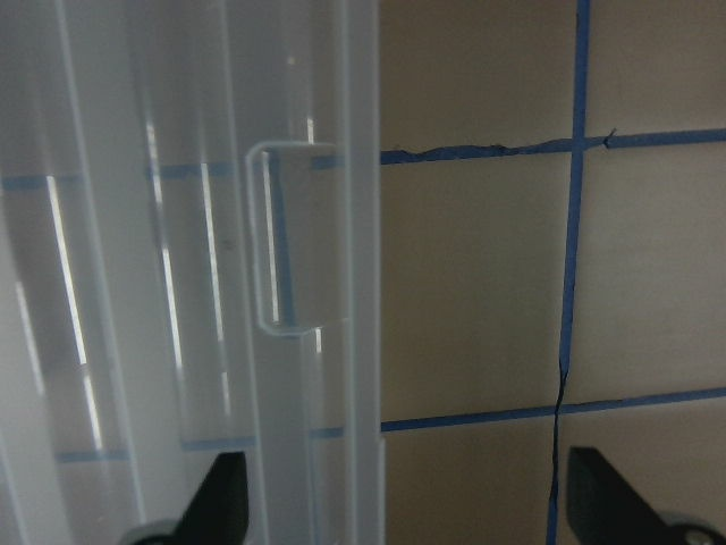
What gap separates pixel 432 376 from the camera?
0.463 m

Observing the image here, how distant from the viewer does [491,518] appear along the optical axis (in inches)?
20.25

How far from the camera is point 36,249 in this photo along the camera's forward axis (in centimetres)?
40.3

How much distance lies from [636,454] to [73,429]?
1.702 feet

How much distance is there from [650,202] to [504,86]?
159mm

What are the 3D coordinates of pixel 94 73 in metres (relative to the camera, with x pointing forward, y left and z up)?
(0.371, 0.195, 0.139)

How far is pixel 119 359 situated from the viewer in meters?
0.435

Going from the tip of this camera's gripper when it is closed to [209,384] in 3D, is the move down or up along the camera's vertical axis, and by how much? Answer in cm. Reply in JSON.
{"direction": "down", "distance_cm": 3.9}

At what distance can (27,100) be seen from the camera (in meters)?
0.373

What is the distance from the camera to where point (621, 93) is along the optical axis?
15.92 inches

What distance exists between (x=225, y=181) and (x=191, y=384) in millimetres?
177

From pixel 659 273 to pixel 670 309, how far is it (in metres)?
0.038

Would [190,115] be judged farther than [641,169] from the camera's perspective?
No

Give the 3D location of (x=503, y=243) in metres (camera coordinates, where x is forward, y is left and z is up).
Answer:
(0.433, -0.110, 0.021)

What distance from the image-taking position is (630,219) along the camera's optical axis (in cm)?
43.5

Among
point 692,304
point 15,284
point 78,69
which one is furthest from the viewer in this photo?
point 692,304

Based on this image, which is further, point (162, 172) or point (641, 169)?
point (641, 169)

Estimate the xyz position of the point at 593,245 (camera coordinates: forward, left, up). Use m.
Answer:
(0.440, -0.188, 0.019)

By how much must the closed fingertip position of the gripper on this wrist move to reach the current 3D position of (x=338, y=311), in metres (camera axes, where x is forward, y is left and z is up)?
(0.279, 0.037, 0.024)

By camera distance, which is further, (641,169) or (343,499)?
(343,499)

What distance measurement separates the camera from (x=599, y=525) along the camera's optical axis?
0.126 meters

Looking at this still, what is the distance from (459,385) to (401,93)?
25.3 cm

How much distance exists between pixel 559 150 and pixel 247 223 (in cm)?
25.2

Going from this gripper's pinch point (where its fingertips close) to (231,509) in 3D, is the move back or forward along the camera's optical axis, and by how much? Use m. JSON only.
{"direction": "back", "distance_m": 0.030}

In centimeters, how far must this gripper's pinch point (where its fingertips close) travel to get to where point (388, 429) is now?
32.8

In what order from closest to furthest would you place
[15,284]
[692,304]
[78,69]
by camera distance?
[78,69]
[15,284]
[692,304]

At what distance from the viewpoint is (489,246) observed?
17.04 inches
